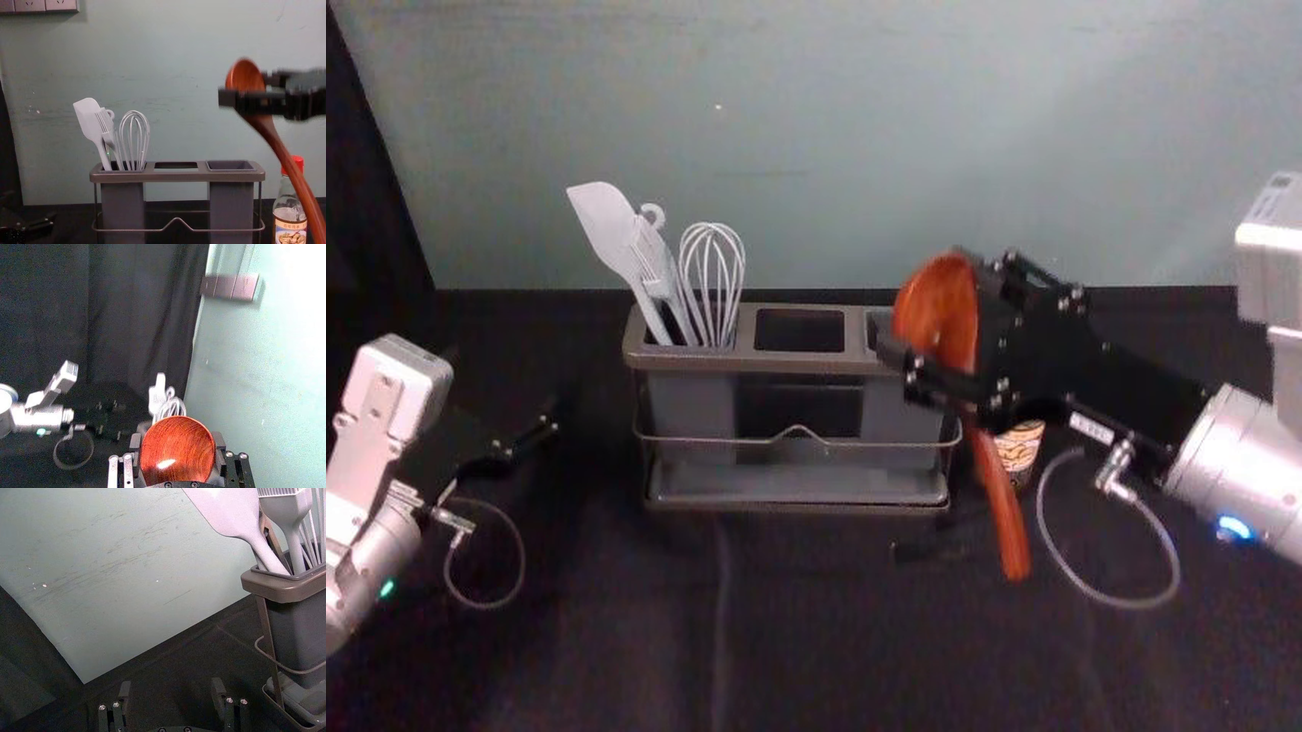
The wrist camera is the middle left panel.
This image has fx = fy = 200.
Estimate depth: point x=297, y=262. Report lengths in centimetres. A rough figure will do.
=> approximately 65 centimetres
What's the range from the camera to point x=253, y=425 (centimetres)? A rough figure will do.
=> approximately 80 centimetres
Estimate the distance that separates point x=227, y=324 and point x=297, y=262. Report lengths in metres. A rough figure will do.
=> approximately 0.31 metres
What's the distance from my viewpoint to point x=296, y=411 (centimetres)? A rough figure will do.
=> approximately 68 centimetres
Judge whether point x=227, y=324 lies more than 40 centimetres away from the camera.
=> yes
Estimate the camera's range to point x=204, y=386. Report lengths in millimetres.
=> approximately 976 millimetres
